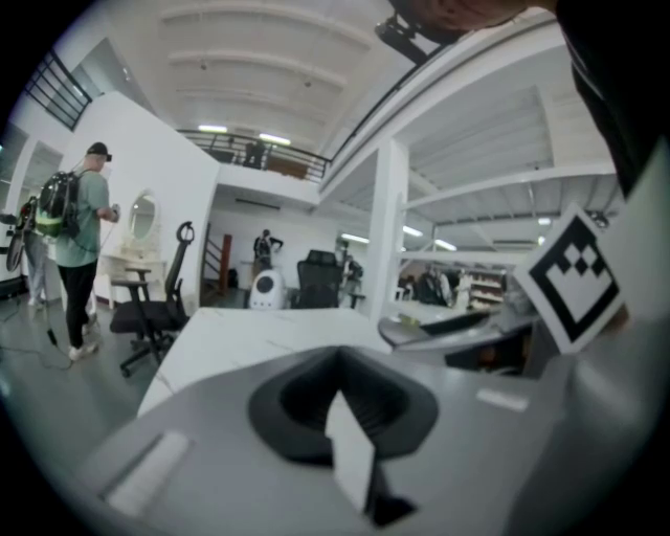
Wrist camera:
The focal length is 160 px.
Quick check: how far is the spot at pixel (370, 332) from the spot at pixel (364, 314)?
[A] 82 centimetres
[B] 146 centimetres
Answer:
A
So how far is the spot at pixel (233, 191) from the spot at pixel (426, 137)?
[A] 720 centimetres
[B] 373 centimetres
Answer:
B
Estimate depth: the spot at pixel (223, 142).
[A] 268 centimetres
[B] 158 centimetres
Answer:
A
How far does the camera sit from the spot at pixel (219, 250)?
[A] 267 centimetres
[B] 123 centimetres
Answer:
A
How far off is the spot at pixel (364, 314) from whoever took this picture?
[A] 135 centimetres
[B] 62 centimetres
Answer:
A
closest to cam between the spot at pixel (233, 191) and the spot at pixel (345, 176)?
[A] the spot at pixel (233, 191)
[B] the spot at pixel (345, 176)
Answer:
B
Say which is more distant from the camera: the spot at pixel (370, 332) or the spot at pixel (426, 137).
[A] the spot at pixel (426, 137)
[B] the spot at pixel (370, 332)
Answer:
A
